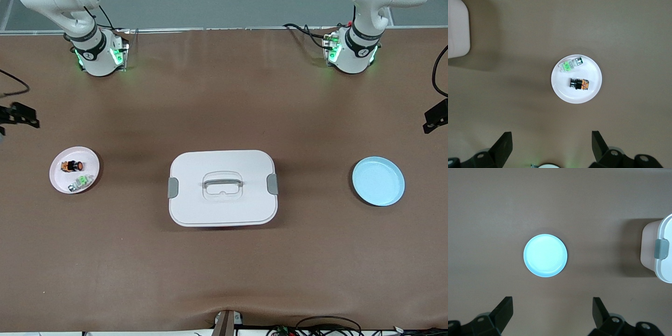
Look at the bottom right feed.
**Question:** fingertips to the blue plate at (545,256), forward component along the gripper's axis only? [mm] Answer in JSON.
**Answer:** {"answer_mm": 427}

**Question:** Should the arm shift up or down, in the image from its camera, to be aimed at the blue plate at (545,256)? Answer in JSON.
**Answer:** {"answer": "up"}

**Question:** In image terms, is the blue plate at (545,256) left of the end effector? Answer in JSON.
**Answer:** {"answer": true}

